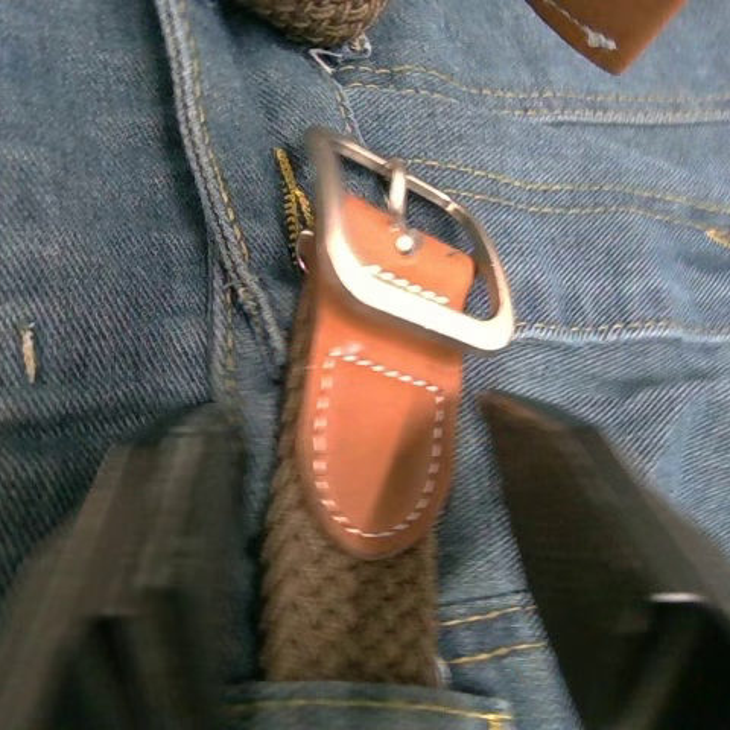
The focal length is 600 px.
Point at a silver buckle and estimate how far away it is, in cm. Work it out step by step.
Pixel: (487, 335)
Opposite edges: (318, 187), (512, 328)
Apparent span = √((512 - 318)² + (328 - 187)²) = 240 px
Real span ≈ 4.5 cm
Depth = focal length × real span / apparent span = 600 × 4.5 / 240 = 11.2 cm
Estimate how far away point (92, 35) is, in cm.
11.2
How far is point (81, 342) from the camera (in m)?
0.09
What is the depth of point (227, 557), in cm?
7.4
